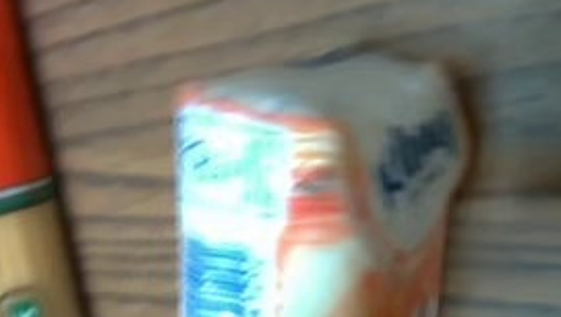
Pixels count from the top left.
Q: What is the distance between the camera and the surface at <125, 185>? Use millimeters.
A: The estimated depth of the surface at <125, 185> from the camera is 168 mm.
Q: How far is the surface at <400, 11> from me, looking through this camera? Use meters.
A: From the lens, the surface at <400, 11> is about 0.125 m away.
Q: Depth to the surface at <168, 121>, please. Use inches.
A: Looking through the camera, the surface at <168, 121> is about 6.2 in away.
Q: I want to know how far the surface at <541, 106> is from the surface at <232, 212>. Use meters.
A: Measured point to point, the surface at <541, 106> and the surface at <232, 212> are 0.058 m apart.
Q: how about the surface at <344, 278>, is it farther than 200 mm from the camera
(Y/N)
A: N.
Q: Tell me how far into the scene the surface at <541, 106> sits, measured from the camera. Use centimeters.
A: In this image, the depth of the surface at <541, 106> is roughly 11.5 cm.
